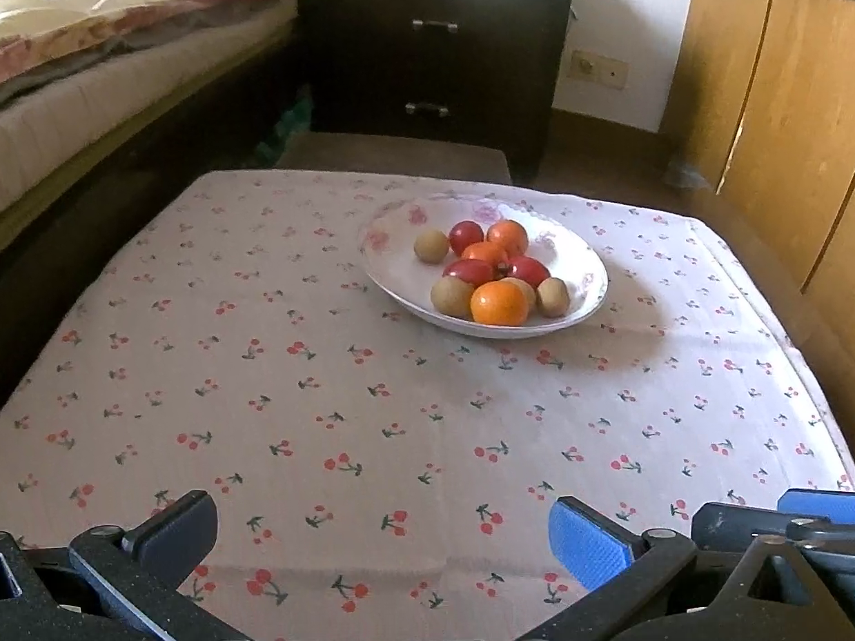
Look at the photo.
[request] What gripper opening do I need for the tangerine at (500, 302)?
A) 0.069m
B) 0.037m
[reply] B)
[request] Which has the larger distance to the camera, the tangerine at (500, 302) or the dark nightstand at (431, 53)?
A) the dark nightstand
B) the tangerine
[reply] A)
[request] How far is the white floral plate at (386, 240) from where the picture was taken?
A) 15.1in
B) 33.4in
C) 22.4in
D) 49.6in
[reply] A)
